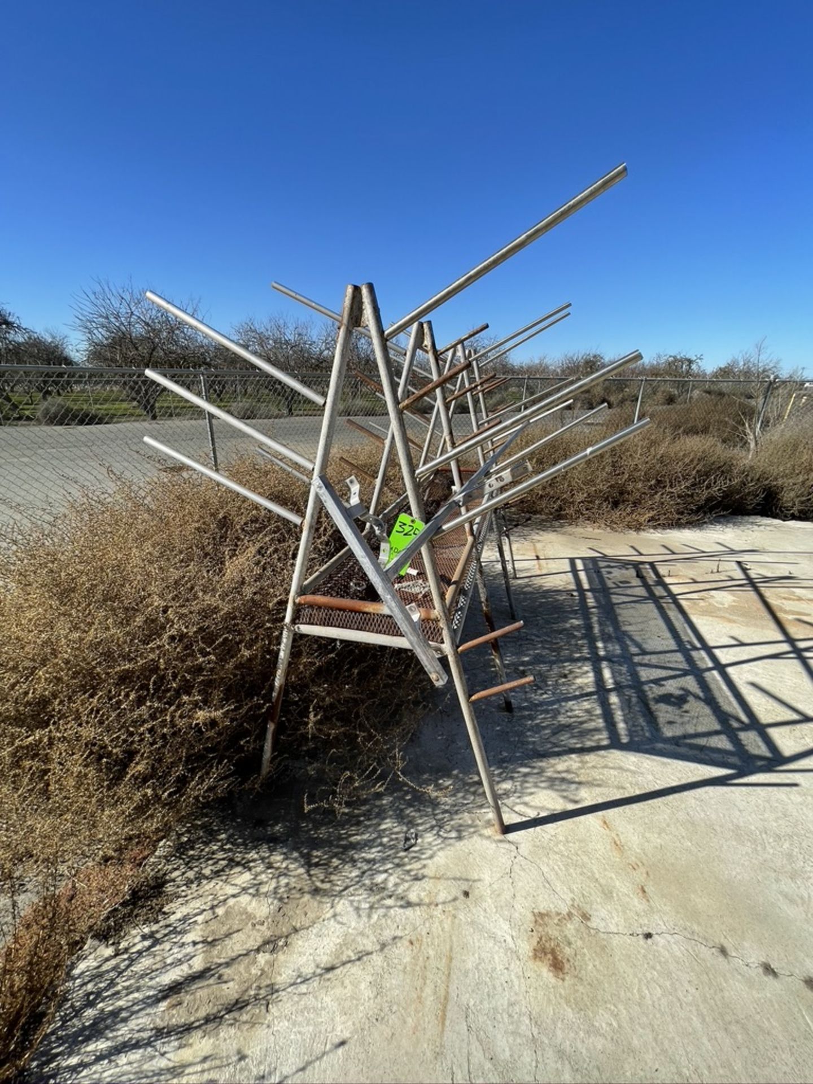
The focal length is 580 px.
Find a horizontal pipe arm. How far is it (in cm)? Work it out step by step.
Pixel: (508, 249)
Endpoints: (385, 336), (625, 167)
Apparent size = √((625 − 385)² + (336 − 167)²) = 294 px
True size ≈ 70.2 cm
Depth = focal length × true size / apparent size = 580 × 70.2 / 294 = 138.5 cm
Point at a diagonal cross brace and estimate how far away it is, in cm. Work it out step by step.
Pixel: (377, 579)
Endpoints: (317, 477), (442, 683)
Apparent size = √((442 − 317)² + (683 − 477)²) = 241 px
True size ≈ 68.0 cm
Depth = focal length × true size / apparent size = 580 × 68.0 / 241 = 163.7 cm
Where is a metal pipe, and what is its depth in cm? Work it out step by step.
Pixel: (427, 560)
Endpoints: (362, 287), (501, 834)
Apparent size = √((501 − 362)² + (834 − 287)²) = 564 px
True size ≈ 171.8 cm
Depth = focal length × true size / apparent size = 580 × 171.8 / 564 = 176.7 cm
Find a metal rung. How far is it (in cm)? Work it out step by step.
Pixel: (227, 483)
Endpoints: (143, 438), (301, 523)
Apparent size = √((301 − 143)² + (523 − 438)²) = 179 px
True size ≈ 61.7 cm
Depth = focal length × true size / apparent size = 580 × 61.7 / 179 = 199.9 cm
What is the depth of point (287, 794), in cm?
222.4
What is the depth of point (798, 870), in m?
1.958
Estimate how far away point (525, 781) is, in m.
2.325
